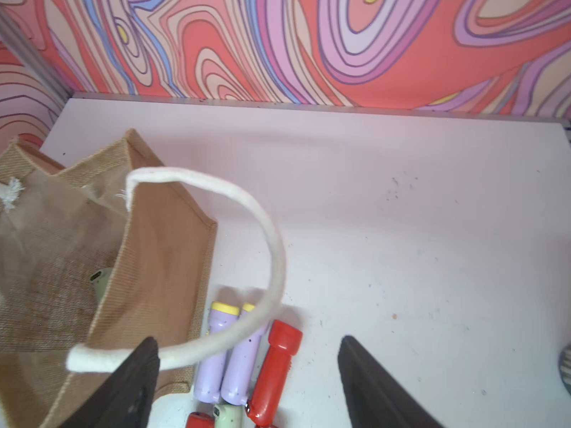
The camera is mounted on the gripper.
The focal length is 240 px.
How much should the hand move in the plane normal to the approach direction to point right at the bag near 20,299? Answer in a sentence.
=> It's 26.7 cm to the left and 11.9 cm down.
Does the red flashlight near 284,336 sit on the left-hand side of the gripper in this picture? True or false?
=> false
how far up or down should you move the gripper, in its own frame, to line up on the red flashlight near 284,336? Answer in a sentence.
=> The gripper should go 20.9 cm down.
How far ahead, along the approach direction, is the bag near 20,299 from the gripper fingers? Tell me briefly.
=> Estimated 14.2 cm.
